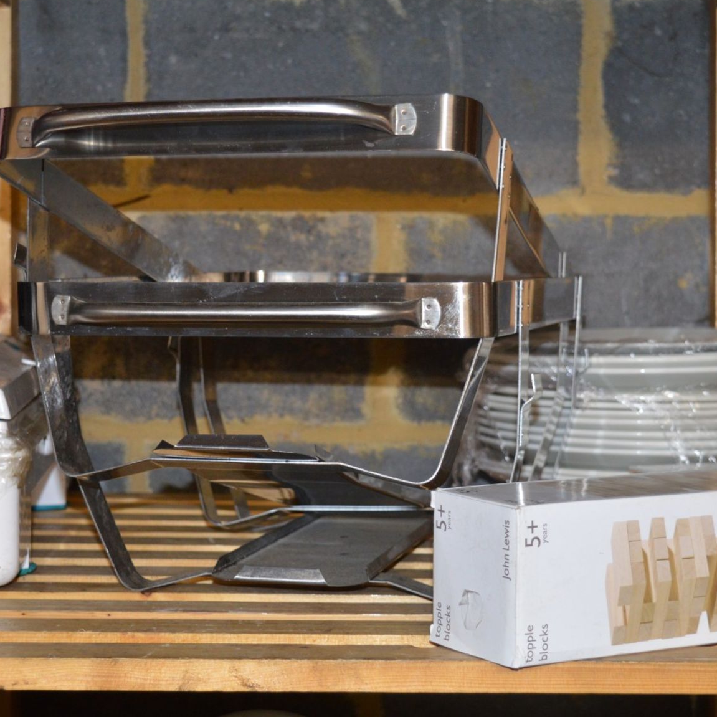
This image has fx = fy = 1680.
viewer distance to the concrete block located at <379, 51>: 1.6 m.
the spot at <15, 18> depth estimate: 1.6 m.
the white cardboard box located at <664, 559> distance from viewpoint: 1.1 m.
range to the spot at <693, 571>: 1.1 m.
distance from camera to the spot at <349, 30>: 1.6 m.
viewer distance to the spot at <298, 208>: 1.6 m.
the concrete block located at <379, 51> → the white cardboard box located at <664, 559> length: 0.6 m.
